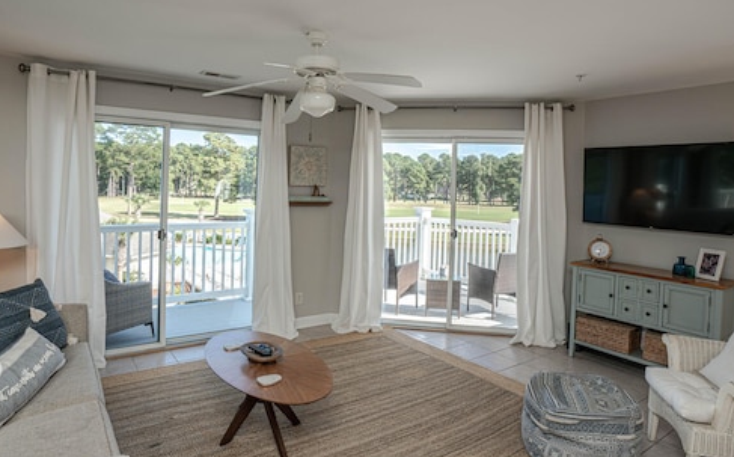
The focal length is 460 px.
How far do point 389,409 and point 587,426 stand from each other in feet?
4.18

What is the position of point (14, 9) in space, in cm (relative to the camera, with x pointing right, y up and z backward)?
(-198, 123, -247)

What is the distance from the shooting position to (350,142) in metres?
5.16

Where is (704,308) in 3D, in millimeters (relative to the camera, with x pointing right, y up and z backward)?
(2618, -618, -3714)

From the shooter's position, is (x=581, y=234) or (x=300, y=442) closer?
(x=300, y=442)

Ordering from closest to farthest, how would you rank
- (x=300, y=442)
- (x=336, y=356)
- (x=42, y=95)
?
(x=300, y=442)
(x=42, y=95)
(x=336, y=356)

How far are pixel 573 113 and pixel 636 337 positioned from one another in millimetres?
2243

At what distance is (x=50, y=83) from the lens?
349 centimetres

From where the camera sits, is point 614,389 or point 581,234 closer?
point 614,389

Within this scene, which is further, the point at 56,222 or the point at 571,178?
the point at 571,178

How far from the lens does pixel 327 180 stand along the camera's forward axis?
201 inches

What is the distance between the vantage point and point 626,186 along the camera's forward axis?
14.5 ft

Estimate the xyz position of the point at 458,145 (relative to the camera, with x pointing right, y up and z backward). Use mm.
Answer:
(999, 913, -5073)

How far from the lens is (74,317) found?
294cm

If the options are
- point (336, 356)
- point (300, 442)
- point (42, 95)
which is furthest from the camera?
point (336, 356)

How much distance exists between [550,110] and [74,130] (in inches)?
172

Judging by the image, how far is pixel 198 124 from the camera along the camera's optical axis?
432 centimetres

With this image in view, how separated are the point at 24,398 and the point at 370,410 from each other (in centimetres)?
203

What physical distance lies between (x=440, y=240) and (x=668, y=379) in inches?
106

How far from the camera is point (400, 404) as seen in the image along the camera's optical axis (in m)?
3.35

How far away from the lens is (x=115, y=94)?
383cm

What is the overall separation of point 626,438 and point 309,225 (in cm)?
343

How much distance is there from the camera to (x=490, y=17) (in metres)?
2.54
